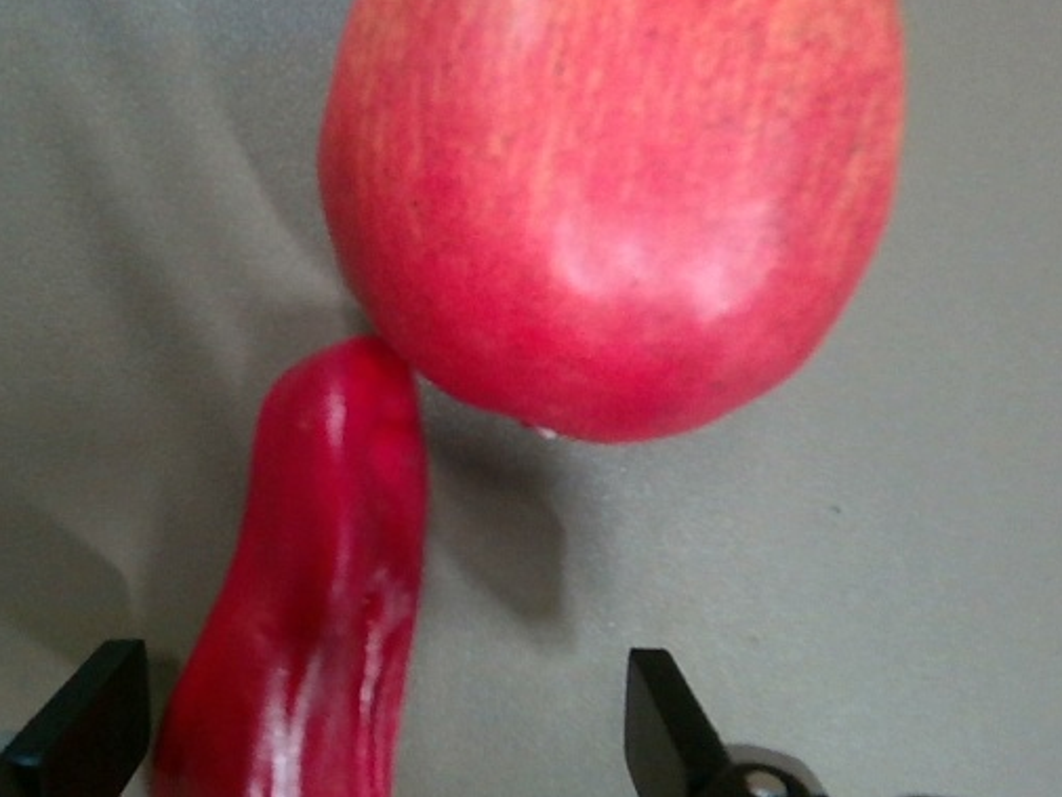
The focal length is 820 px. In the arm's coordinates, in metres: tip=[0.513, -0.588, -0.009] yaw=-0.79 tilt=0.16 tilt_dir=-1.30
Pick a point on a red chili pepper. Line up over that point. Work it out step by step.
Red chili pepper: at (297, 673)
Going straight down, the gripper lands at: (388, 695)
Offset right in the picture ≈ -0.016 m
Offset up in the picture ≈ 0.023 m
Picture right, in the arm's axes = (cos(yaw), sin(yaw)) = (cos(-0.79), sin(-0.79)) = (0.704, -0.710)
Picture up, in the arm's axes = (-sin(yaw), cos(yaw)) = (0.710, 0.704)
Move = offset right × picture right + offset up × picture up = -0.016 × (0.704, -0.710) + 0.023 × (0.710, 0.704) = (0.005, 0.028) m
Goal = tip + move = (0.513, -0.588) + (0.005, 0.028) = (0.518, -0.560) m
Distance to move = √(0.005² + 0.028²) = 0.028 m
Lined up already (within 0.02 m)? 0.028 ≥ 0.02, so no
